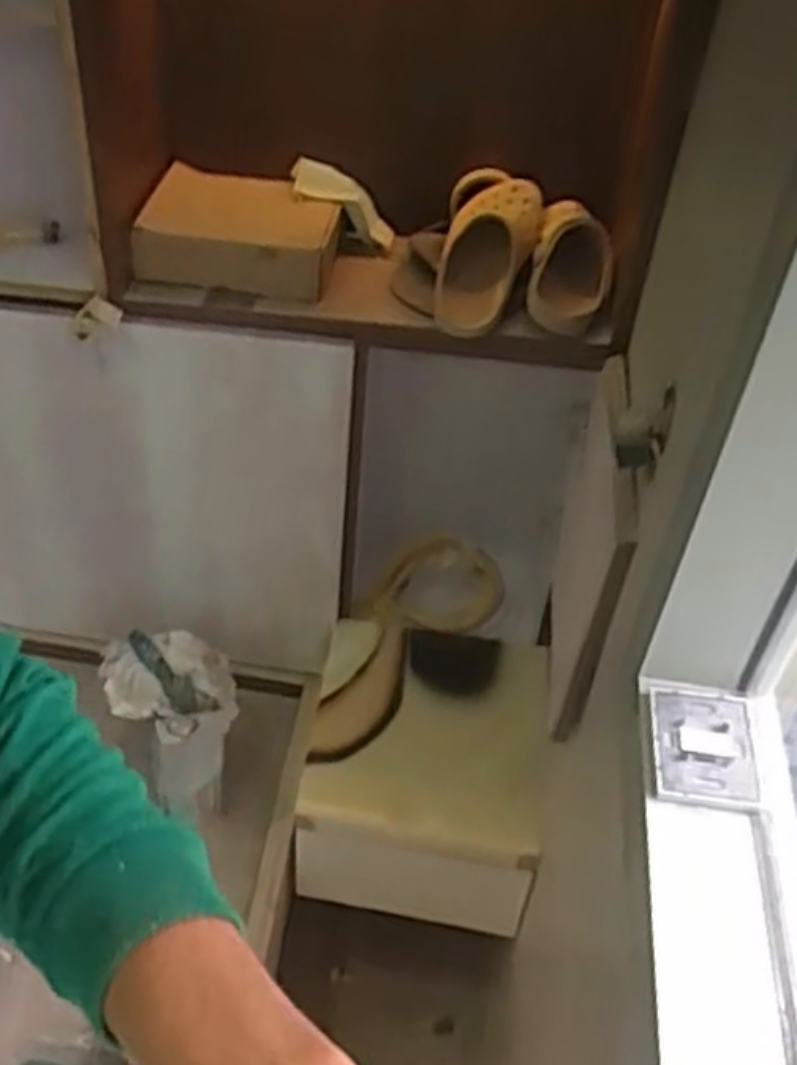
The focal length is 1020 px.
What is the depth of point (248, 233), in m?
1.412
